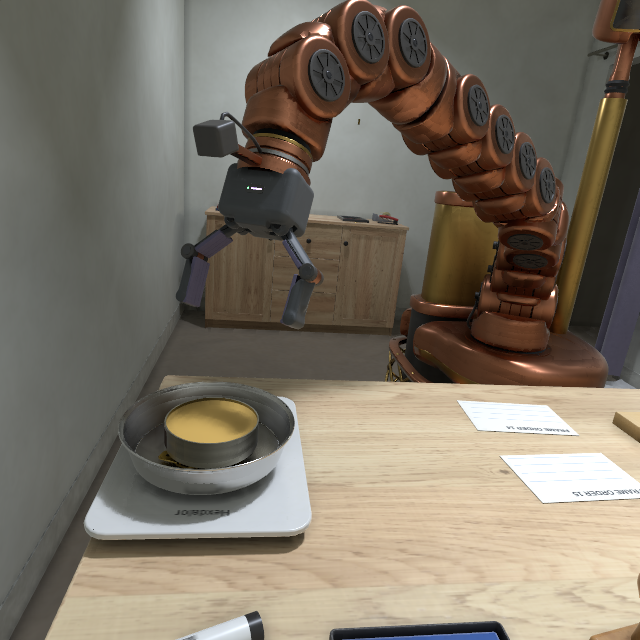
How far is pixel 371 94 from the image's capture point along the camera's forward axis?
488mm

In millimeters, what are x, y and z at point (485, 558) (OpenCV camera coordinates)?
(129, 186, 365)

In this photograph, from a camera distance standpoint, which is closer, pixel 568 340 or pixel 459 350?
pixel 459 350

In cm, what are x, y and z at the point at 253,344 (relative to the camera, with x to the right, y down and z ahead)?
(-44.4, 16.3, 311.9)

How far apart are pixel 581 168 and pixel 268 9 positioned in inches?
99.82

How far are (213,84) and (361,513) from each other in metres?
3.456

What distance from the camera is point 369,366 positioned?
2934mm

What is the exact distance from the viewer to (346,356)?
3062 millimetres

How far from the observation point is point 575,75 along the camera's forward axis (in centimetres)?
352.4

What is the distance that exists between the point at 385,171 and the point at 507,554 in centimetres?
347.9

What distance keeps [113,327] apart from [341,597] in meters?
1.754

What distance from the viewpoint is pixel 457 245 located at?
1.122 m

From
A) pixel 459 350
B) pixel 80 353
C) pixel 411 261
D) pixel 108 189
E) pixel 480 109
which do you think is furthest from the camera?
pixel 411 261

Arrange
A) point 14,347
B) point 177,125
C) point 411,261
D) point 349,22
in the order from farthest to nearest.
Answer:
1. point 411,261
2. point 177,125
3. point 14,347
4. point 349,22

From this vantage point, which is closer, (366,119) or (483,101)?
(483,101)

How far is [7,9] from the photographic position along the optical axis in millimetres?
989

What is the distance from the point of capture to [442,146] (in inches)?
23.72

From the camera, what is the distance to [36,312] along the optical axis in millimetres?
1188

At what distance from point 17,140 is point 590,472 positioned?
4.113ft

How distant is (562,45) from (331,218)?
7.008 feet

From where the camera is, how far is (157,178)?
2.527 metres

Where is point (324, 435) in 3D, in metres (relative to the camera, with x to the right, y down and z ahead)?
(0.005, 0.127, 0.516)

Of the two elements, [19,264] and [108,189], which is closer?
[19,264]
